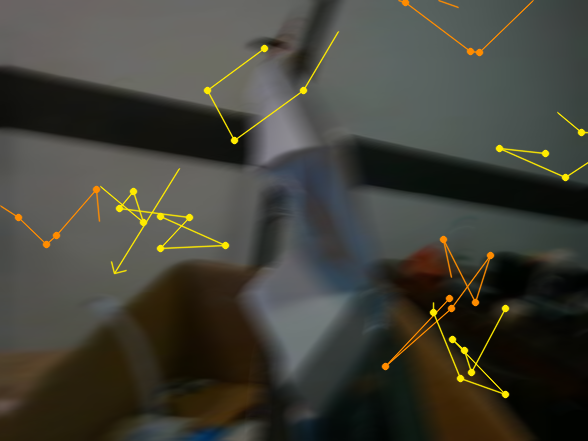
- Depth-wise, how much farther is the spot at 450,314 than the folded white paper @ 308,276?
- 997 mm
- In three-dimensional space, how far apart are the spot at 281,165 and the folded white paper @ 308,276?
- 20 mm
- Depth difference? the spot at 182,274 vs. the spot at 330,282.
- 438 mm
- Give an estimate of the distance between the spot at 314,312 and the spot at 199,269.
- 462 mm
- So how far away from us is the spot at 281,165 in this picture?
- 66 mm
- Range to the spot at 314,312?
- 61 mm
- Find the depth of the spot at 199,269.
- 501 mm
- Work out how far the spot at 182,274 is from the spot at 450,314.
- 845 mm
